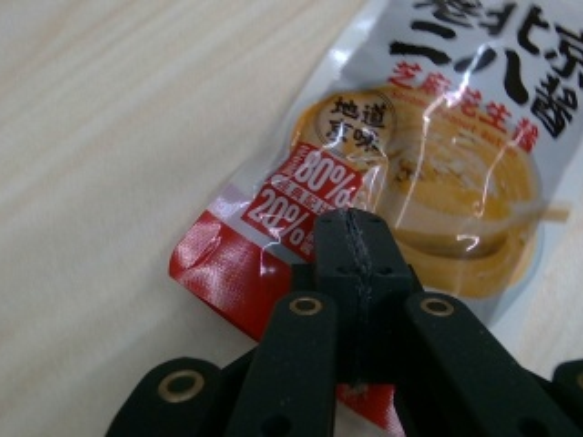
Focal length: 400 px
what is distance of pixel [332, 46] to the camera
5.3 inches
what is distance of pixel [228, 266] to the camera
4.3 inches
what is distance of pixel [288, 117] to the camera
5.0 inches
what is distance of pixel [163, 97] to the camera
5.2 inches
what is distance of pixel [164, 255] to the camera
4.7 inches
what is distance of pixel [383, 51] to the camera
4.8 inches
